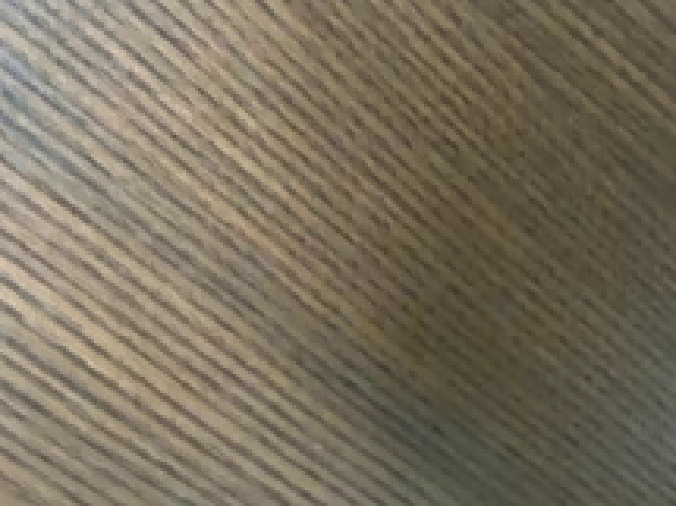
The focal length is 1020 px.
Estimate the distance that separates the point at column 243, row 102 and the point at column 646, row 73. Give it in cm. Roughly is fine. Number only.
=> 5
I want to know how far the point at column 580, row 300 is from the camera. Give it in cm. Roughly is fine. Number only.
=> 15
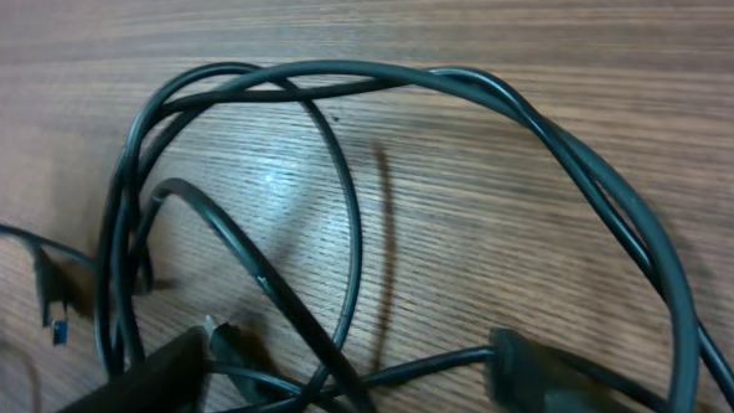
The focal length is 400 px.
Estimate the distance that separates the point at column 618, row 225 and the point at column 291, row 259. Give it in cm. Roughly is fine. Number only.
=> 9
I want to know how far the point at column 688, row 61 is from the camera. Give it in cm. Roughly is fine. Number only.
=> 11
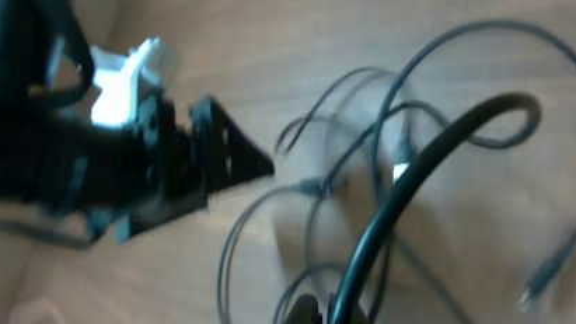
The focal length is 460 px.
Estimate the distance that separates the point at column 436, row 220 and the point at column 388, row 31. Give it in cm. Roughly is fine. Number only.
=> 18
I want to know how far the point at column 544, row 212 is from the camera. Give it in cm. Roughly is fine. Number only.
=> 26
